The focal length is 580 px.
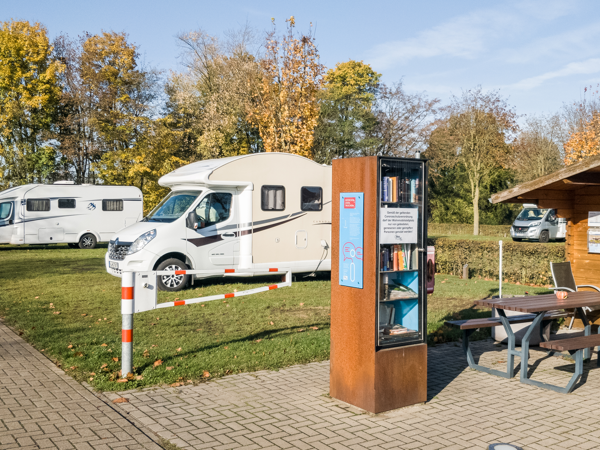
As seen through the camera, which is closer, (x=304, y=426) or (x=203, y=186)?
(x=304, y=426)

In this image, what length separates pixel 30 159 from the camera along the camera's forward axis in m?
32.5

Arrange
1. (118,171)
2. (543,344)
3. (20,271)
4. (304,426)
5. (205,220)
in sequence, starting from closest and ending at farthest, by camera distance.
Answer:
1. (304,426)
2. (543,344)
3. (205,220)
4. (20,271)
5. (118,171)

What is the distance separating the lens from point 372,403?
4.90m

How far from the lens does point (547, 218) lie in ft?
85.8

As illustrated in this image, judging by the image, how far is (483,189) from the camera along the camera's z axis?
3796cm

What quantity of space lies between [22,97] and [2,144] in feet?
9.43

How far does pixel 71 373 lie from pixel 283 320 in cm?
359

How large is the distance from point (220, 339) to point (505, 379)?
143 inches

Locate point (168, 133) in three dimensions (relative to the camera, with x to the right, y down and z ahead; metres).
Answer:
(-6.73, -4.67, 30.30)

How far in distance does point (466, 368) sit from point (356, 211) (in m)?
2.63

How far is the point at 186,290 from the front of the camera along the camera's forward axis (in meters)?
11.9

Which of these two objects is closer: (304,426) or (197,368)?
(304,426)

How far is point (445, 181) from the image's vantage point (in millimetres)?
40229

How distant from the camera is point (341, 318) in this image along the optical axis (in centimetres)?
520

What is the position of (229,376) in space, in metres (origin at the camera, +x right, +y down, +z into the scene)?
(-0.73, 1.58, 6.14)

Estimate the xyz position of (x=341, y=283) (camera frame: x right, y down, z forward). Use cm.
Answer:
(38, 52, 520)

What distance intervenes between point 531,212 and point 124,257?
21135mm

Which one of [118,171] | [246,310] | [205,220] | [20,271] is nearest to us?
[246,310]

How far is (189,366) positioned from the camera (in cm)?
632

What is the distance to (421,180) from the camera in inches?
203

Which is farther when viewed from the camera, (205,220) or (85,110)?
(85,110)

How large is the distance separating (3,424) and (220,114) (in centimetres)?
2633
